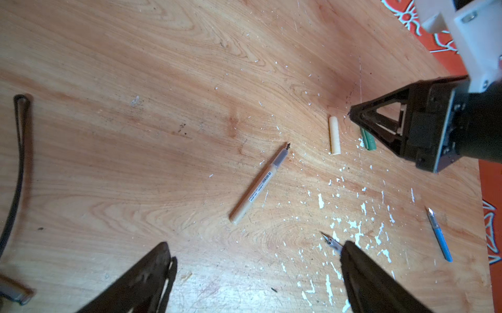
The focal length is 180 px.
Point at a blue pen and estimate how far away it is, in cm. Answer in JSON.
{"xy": [440, 235], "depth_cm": 37.8}
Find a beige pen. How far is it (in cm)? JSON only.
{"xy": [258, 184], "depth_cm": 21.6}
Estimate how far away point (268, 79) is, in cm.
25.4
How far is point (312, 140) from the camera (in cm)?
27.4
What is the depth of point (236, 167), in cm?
21.6
